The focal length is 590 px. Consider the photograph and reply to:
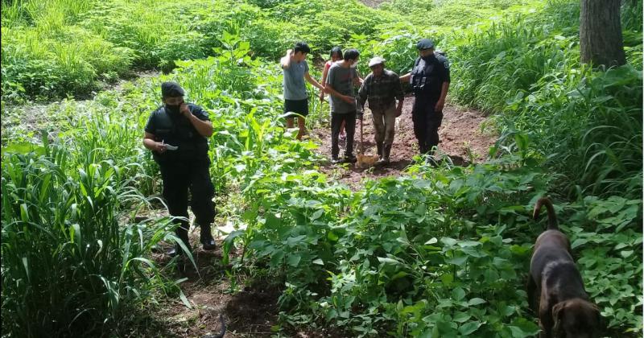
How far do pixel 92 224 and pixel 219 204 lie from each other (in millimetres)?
2773

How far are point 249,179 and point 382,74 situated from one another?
9.80 feet

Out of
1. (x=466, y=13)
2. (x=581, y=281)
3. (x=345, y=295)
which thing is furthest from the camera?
(x=466, y=13)

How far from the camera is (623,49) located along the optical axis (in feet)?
24.4

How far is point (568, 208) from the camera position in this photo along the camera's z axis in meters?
5.11

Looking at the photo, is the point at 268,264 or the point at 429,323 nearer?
the point at 429,323

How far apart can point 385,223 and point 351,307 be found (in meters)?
0.80

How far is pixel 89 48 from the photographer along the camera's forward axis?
12.7 m

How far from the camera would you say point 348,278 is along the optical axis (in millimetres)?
4750

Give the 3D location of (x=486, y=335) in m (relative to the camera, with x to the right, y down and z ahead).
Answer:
(1.06, 1.07, 3.80)

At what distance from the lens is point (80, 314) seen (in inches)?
161

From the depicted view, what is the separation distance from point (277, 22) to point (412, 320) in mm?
13381

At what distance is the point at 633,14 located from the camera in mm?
9312

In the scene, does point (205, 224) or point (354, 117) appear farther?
point (354, 117)

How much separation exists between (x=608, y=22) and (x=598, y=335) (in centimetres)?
514

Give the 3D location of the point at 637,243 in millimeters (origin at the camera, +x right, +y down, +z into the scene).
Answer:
(2293, 542, 4297)

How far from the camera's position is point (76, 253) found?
4.16 meters

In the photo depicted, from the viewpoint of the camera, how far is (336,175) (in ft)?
25.9

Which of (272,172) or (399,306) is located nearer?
(399,306)

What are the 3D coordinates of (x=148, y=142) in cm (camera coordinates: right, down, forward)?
(-161, -25, 549)

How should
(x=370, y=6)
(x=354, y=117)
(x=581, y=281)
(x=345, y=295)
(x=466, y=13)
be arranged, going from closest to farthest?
(x=581, y=281), (x=345, y=295), (x=354, y=117), (x=466, y=13), (x=370, y=6)

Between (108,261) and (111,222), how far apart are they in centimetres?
28

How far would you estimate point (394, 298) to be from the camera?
4758 millimetres
